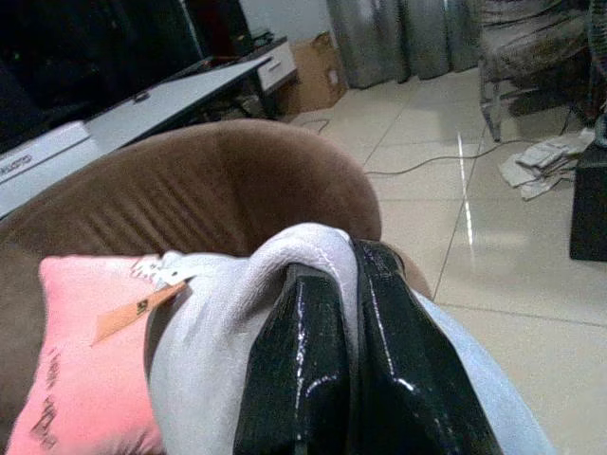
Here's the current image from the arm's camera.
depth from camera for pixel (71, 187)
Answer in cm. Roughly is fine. It's about 81 cm away.
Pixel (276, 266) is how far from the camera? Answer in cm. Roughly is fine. 9 cm.
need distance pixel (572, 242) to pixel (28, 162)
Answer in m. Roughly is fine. Around 1.54 m.
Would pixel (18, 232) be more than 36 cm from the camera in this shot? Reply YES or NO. YES.
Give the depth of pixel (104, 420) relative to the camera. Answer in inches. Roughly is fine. The depth is 20 in.
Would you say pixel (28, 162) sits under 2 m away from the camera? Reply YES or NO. YES.
